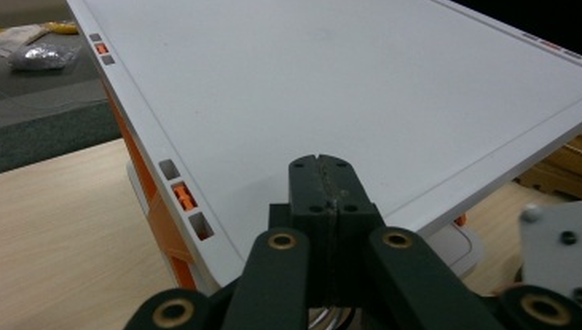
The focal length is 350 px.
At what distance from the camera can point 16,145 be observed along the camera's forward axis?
121.6cm

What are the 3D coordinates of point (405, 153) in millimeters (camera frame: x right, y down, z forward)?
(45, -4, 137)

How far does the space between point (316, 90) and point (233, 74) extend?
41mm

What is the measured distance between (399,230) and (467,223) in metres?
0.302

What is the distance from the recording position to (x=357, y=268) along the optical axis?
0.079 meters

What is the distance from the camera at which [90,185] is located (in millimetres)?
325

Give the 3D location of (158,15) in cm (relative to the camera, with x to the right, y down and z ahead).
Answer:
(-8.0, -9.1, 20.8)

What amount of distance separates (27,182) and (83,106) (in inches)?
49.47

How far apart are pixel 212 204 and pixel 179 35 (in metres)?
0.123

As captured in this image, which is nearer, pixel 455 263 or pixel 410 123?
pixel 410 123

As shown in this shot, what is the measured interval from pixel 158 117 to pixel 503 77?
0.573 feet

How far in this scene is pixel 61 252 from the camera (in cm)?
27.6

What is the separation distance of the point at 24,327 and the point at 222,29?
9.43 inches

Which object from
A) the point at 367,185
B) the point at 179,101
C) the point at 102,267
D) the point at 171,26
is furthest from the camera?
the point at 102,267

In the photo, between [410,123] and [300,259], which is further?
[410,123]

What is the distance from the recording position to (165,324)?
2.08 inches

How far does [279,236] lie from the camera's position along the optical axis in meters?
0.070

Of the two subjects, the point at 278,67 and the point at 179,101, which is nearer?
the point at 179,101

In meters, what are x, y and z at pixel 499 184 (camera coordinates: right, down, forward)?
(0.080, 0.007, 0.131)

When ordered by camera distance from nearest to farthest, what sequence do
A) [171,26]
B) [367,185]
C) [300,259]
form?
[300,259]
[367,185]
[171,26]

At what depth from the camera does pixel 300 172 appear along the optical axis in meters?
0.091

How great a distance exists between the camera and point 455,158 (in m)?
0.136

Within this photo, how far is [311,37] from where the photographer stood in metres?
0.203
